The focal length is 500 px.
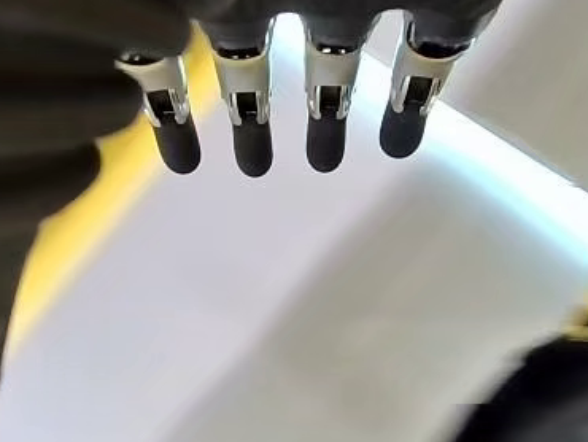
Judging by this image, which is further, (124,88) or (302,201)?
(302,201)

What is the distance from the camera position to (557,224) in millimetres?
584

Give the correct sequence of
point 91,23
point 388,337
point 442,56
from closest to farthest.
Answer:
1. point 91,23
2. point 442,56
3. point 388,337

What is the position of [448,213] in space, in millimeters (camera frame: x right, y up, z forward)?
(190, 8, 611)

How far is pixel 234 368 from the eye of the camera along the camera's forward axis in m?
0.60

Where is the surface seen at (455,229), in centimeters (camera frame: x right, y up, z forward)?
(19.6, -1.1, 60.5)

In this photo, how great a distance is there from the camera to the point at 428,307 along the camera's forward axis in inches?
23.13

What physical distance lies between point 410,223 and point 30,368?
508 mm

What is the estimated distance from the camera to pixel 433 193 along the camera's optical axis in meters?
0.62

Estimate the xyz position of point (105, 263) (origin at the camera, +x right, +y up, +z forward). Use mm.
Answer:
(-241, -55, 646)

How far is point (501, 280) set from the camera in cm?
58.0

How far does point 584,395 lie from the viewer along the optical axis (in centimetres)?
21.3

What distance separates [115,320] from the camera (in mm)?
629

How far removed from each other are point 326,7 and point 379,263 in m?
0.54

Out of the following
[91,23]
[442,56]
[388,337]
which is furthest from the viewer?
[388,337]

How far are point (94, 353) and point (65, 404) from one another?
69 millimetres

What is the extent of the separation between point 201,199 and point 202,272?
96 millimetres

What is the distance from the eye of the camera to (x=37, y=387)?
62.2cm

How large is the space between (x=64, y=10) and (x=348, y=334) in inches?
22.55

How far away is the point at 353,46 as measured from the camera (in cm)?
13.4

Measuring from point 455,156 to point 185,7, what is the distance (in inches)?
23.77

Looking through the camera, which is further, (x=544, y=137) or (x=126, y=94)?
(x=544, y=137)

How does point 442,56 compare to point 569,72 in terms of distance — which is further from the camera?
point 569,72
